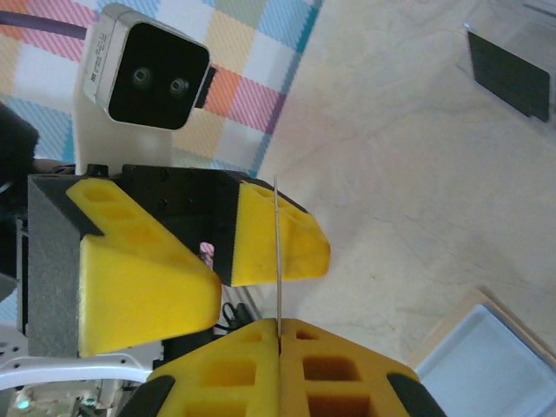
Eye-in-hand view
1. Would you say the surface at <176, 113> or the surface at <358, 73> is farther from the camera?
It's the surface at <358, 73>.
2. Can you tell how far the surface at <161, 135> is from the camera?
Depth: 168 millimeters.
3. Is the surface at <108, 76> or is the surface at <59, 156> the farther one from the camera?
The surface at <59, 156> is further away.
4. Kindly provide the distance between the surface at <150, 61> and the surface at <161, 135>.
Approximately 38 millimeters.
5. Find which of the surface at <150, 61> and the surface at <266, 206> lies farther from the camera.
The farther one is the surface at <266, 206>.
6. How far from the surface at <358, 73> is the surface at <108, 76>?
Best guess: 389 millimeters.
